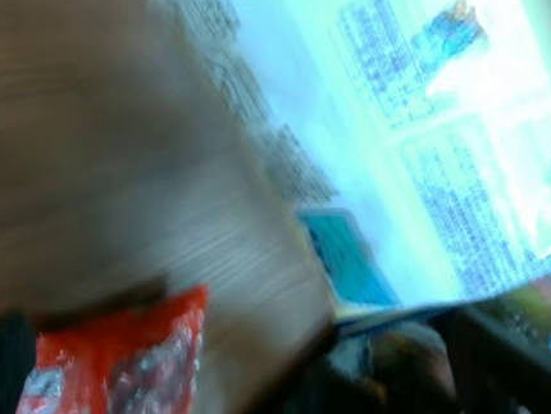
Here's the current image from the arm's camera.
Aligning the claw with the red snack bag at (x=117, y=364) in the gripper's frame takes 0.075m left and 0.138m down.
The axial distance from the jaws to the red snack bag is 0.108m.
